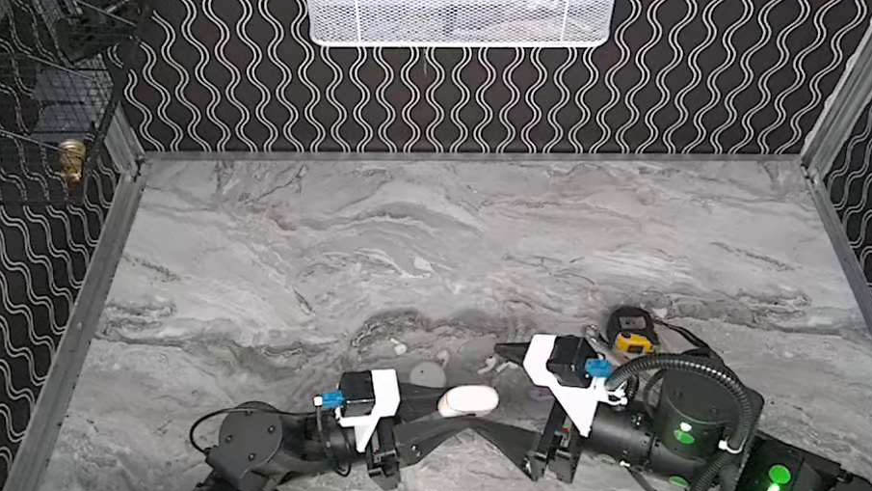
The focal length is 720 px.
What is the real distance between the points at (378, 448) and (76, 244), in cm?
69.8
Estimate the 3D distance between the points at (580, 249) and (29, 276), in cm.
78.9
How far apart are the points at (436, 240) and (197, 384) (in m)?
0.407
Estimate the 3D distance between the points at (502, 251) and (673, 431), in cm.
59.2
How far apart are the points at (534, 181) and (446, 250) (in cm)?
20.4
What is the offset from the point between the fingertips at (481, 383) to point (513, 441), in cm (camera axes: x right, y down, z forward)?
2.2, 3.5, -6.2
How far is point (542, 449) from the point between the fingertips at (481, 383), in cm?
9.6
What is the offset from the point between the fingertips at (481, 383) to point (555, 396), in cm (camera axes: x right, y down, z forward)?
5.3, -0.9, -9.2
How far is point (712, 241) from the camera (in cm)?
112.1
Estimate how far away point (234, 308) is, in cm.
104.2
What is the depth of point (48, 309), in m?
1.029
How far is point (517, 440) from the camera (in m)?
0.593
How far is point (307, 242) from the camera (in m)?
1.117
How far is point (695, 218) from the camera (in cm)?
115.5
